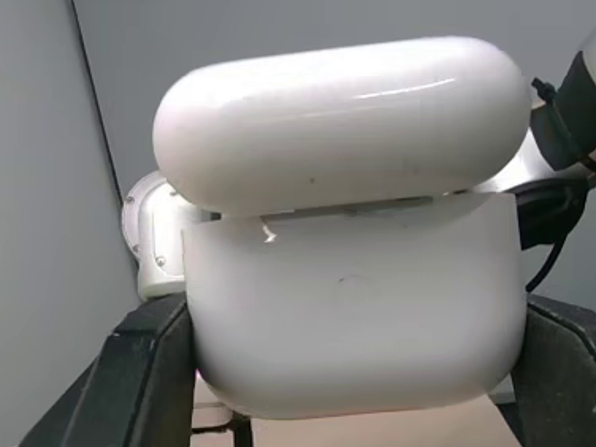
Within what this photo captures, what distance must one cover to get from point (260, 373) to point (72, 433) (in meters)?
0.029

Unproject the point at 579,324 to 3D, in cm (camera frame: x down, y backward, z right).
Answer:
(1.3, -8.1, 3.7)

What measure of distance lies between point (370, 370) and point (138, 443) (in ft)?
0.112

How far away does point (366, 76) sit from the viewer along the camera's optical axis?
0.078 meters

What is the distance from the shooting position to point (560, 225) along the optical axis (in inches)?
14.34

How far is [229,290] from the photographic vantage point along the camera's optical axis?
88mm

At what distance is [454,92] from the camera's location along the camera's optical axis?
7.7 centimetres

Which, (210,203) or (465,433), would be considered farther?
(465,433)

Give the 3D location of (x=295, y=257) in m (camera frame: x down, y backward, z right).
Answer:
(0.005, -0.087, 0.000)

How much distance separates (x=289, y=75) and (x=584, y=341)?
0.162 feet

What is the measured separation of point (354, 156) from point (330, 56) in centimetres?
1.3

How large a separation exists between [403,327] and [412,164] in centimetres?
2.2

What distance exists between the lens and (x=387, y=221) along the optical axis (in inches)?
3.43

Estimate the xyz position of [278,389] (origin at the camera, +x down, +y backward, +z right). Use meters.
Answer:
(0.023, -0.086, -0.003)

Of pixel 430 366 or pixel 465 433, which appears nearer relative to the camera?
pixel 430 366

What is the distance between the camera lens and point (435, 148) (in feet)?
0.259

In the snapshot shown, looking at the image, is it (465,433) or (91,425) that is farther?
(465,433)

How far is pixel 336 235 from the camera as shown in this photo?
0.087m

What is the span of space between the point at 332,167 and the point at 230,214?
0.017 meters

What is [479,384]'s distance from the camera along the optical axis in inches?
3.37

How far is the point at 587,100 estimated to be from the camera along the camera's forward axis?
330 millimetres
